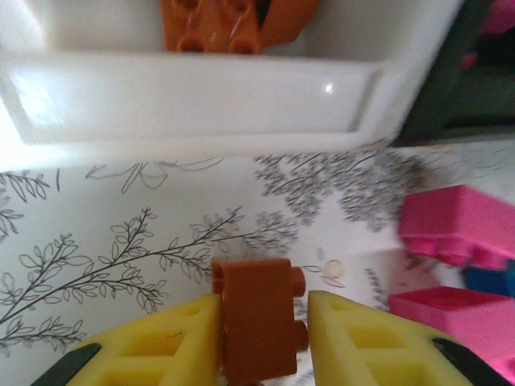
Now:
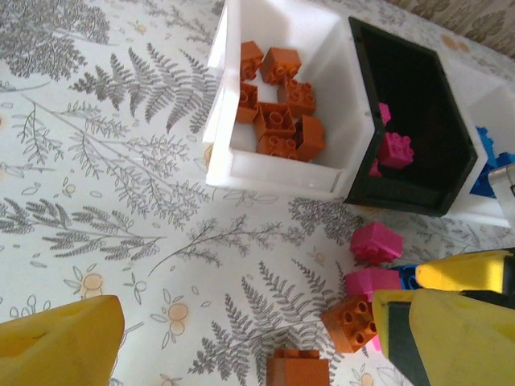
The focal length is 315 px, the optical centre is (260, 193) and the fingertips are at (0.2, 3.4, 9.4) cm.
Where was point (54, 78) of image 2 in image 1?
out of view
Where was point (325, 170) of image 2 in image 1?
[333, 71]
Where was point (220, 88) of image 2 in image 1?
out of view
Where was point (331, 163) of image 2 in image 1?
[344, 50]
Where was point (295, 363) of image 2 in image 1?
out of view
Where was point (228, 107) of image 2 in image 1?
out of view
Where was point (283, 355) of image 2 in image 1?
out of view
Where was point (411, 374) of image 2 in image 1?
out of view
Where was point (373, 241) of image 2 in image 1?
[462, 238]
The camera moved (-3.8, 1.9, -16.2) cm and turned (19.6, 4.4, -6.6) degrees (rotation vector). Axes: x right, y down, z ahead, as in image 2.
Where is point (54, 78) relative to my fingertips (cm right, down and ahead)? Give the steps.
In image 1: out of view, so can't triangulate
Depth by eye ~ 24.7 cm
Right of the camera ~ -16.4 cm
Down from the camera ~ -9.2 cm
From the fingertips = (right, down, depth) - fingertips = (-16.4, -9.2, 24.7) - (0.2, 3.4, 9.4) = (-16.6, -12.6, 15.3) cm
Between the fingers? no
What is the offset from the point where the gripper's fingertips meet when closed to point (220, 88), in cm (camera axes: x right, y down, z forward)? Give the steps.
In image 1: out of view, so can't triangulate
Depth by eye ~ 21.8 cm
Right of the camera = (x - centre x) * depth / focal length = (220 - 260) * 21.8 / 315 = -2.8 cm
Down from the camera = (y - centre y) * depth / focal length = (88 - 193) * 21.8 / 315 = -7.3 cm
From the fingertips = (right, down, depth) - fingertips = (-2.8, -7.3, 21.8) - (0.2, 3.4, 9.4) = (-3.0, -10.7, 12.4) cm
Between the fingers? no
